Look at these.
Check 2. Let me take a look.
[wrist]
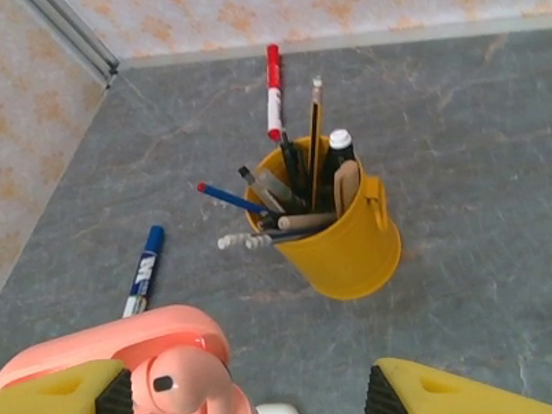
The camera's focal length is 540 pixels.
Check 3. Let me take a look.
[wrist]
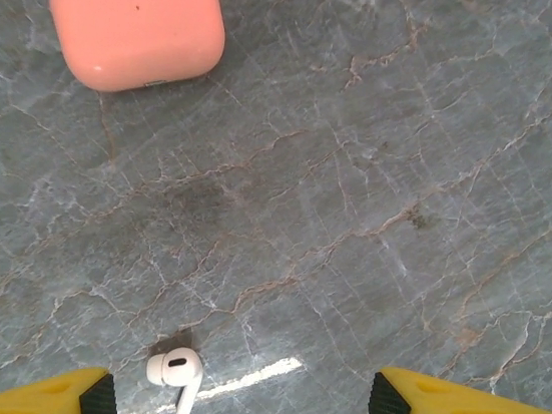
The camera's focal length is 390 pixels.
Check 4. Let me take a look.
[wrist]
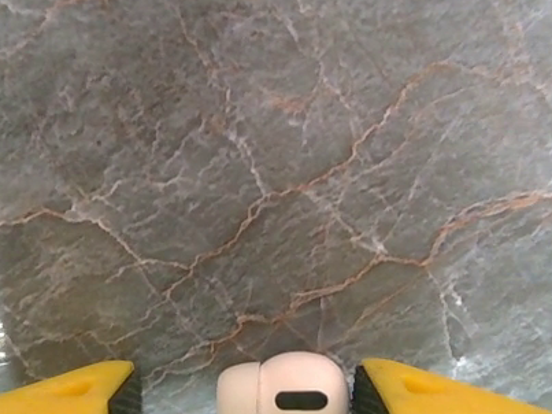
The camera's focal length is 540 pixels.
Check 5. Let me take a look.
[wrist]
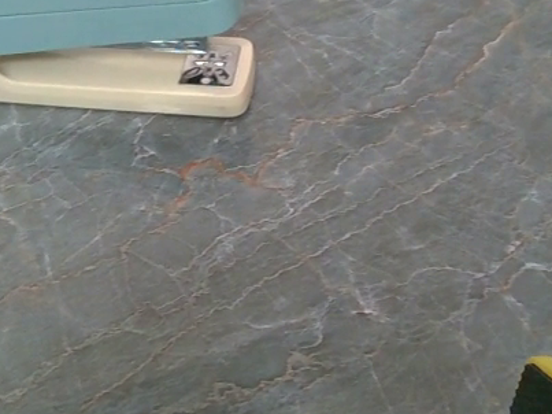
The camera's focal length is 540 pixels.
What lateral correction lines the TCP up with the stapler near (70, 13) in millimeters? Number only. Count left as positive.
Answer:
+64
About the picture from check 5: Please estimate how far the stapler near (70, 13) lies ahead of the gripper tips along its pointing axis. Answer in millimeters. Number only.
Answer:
132
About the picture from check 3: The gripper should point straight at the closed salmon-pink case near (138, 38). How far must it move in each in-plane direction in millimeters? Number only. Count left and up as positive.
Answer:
(+36, +75)
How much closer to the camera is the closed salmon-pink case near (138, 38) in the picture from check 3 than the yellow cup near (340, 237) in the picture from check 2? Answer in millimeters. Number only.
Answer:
246
